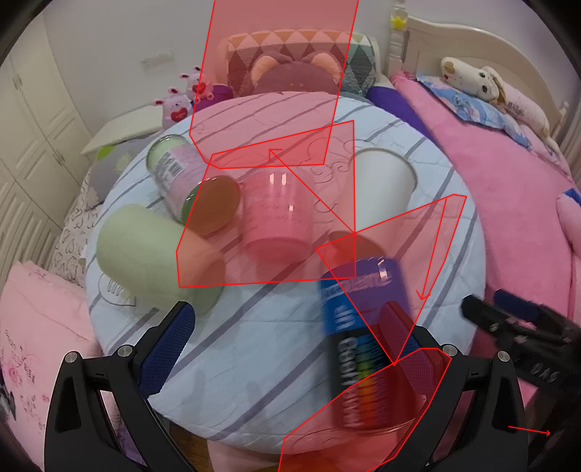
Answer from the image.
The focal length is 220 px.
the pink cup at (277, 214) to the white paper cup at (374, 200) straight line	77 mm
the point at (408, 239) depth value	202 mm
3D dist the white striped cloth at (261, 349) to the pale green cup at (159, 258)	105 mm
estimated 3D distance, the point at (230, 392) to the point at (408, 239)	215 mm
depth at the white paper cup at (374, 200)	164 mm
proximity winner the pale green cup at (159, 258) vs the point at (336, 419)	the point at (336, 419)
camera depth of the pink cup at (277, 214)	168 mm
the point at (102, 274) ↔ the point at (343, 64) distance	1065 mm
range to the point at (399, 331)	85 mm
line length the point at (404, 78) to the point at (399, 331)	1247 mm
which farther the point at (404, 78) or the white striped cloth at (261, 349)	the point at (404, 78)
